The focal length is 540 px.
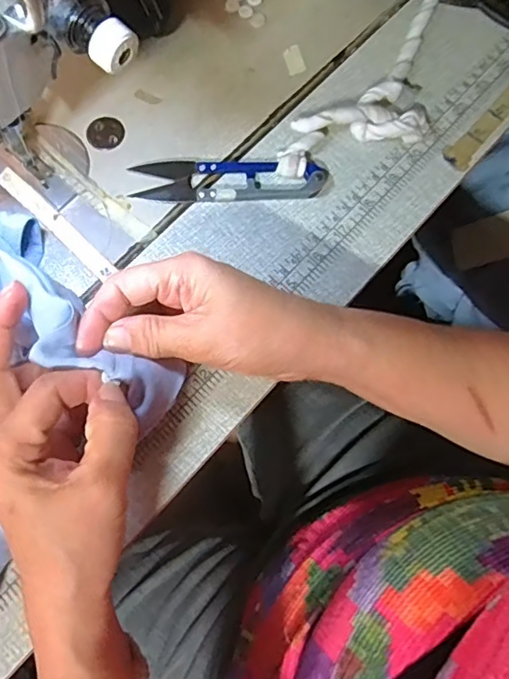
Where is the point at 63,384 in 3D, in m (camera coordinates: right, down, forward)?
(-0.087, 0.020, 0.241)

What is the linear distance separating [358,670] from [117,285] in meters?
0.238

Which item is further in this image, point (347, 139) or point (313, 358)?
point (347, 139)

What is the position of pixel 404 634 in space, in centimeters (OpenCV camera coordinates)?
(7.6, 15.2, 30.5)

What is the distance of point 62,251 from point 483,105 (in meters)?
0.297

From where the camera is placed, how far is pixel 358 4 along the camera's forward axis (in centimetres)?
38.5

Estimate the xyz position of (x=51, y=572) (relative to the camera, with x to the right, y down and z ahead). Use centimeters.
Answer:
(-8.6, 9.7, 22.5)

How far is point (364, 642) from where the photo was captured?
1.021 feet

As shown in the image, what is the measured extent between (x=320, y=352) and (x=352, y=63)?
22.8 centimetres

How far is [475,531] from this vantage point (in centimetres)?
33.4

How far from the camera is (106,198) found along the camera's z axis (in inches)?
13.00

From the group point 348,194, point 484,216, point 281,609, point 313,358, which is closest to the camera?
point 313,358

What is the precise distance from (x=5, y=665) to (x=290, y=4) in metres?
0.442

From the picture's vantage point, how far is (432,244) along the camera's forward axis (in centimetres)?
61.0

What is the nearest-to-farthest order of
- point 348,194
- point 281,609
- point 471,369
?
1. point 471,369
2. point 348,194
3. point 281,609

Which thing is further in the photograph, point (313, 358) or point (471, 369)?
point (471, 369)

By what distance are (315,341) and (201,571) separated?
302 mm

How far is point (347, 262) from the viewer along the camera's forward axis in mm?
342

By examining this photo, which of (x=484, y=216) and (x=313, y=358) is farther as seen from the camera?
(x=484, y=216)

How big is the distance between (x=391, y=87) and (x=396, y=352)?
17.9 centimetres

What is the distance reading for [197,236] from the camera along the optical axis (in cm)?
33.2

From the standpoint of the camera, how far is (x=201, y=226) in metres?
0.334

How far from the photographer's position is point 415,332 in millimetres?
291
